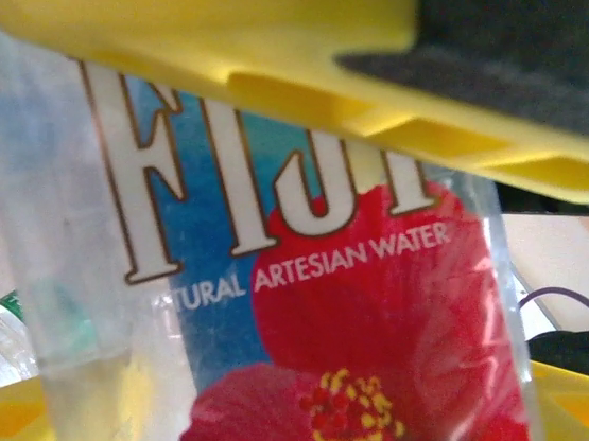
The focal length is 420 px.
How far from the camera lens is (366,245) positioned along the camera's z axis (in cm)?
5.7

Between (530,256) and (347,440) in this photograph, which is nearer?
(347,440)

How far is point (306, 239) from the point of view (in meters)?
0.057

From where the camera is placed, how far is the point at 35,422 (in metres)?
0.063

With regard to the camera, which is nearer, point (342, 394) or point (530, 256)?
point (342, 394)

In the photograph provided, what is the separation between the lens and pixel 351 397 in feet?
0.194

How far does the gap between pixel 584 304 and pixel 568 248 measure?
0.323 ft

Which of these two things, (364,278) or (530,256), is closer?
(364,278)

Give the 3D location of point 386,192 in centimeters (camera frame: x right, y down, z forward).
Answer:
(1.2, -0.4, 5.6)

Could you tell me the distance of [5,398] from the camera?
72 mm

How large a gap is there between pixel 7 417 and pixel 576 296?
0.707 m

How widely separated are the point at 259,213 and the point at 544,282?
2.239 feet

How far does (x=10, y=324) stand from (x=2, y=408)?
159 millimetres

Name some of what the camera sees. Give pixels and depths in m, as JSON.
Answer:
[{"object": "big red flower", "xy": [316, 282], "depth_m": 0.058}]

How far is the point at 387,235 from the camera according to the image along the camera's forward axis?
0.057m

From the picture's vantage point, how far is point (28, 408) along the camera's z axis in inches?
2.79

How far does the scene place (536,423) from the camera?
0.063 m

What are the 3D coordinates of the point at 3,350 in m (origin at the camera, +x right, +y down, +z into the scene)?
(-0.137, 0.061, 0.195)
